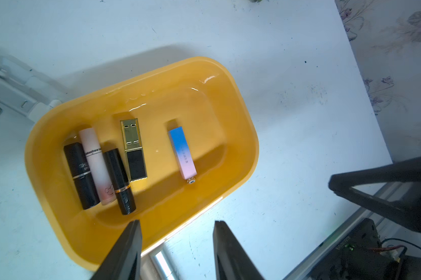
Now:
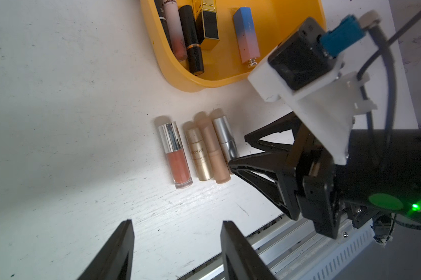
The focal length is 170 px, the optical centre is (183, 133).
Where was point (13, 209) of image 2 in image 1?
out of view
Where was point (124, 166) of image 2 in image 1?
out of view
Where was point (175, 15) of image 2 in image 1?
[97, 164]
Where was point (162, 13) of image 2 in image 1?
[83, 169]
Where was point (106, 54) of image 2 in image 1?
[30, 218]
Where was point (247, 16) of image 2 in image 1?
[180, 137]
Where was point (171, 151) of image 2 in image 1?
out of view
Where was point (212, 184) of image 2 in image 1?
out of view
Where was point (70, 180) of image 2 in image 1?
out of view
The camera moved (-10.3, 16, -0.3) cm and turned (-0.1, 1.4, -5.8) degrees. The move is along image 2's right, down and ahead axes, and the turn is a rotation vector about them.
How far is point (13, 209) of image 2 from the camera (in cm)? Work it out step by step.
Same point in image 1: out of view, so can't triangulate
Depth by eye ≈ 16.2 cm
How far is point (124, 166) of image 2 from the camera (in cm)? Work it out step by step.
Same point in image 1: out of view, so can't triangulate
Depth by eye ≈ 19.8 cm
